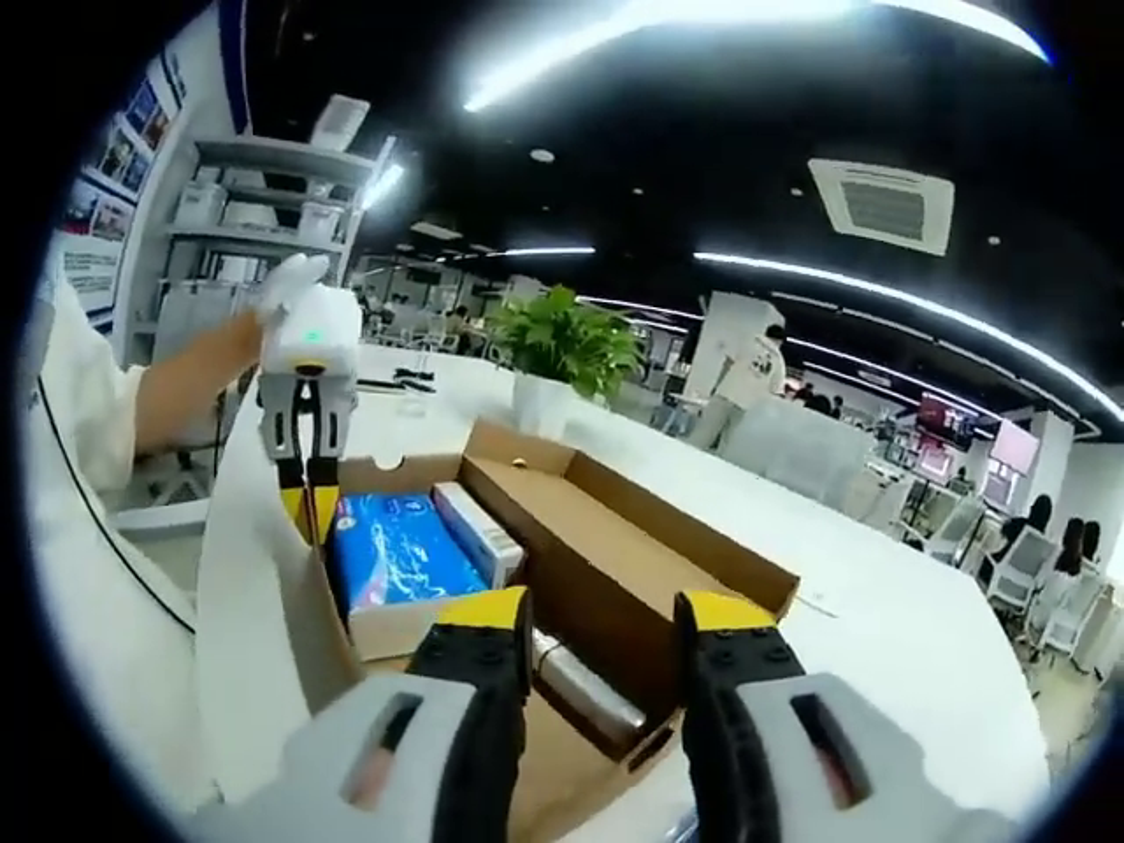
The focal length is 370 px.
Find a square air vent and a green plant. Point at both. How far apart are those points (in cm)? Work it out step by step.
Square air vent: pixel (864, 188), depth ≈ 144.0 cm
Green plant: pixel (555, 338), depth ≈ 76.2 cm
Difference across the image ≈ 219.1 cm
Depth difference = 144.0 - 76.2 = 67.8 cm
Straight-line distance = √(difference across the image² + depth difference²) = √(219.1² + 67.8²) = 229.4 cm
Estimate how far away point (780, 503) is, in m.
0.800
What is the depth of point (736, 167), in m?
2.103
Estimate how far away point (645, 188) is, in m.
2.919
